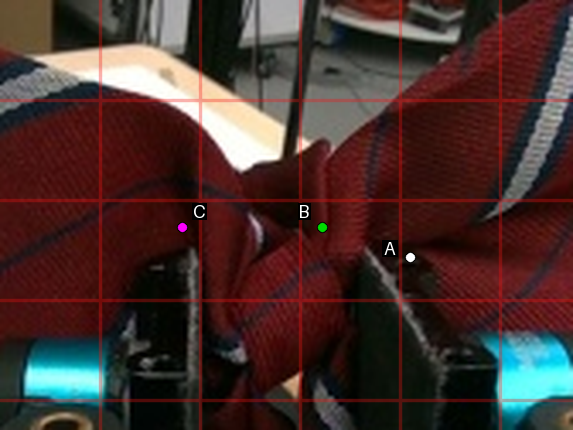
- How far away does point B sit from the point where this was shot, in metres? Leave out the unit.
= 0.104
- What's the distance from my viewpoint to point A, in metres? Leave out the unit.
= 0.098
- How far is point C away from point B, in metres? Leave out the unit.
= 0.019
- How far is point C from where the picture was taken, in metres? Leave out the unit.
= 0.099
